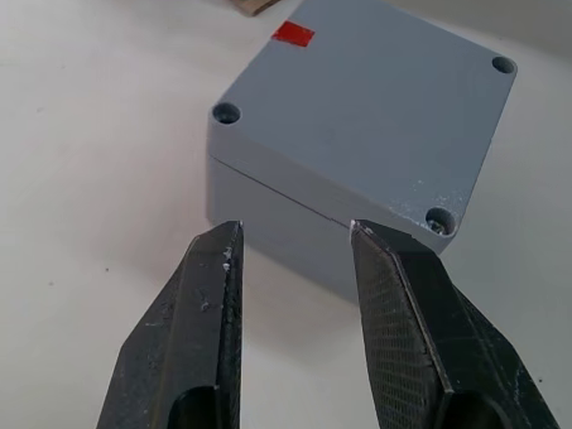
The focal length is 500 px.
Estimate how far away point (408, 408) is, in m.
0.067
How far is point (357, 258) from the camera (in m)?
0.099
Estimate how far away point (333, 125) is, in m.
0.134
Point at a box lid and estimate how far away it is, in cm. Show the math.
Location: (374, 104)
Opposite edges: (250, 63), (480, 165)
Span in pixels = √((480 − 250)² + (165 − 63)²) = 252 px
Physical span ≈ 7.0 cm
Depth = focal length × physical span ÷ span in pixels = 500 × 7.0 ÷ 252 = 13.9 cm
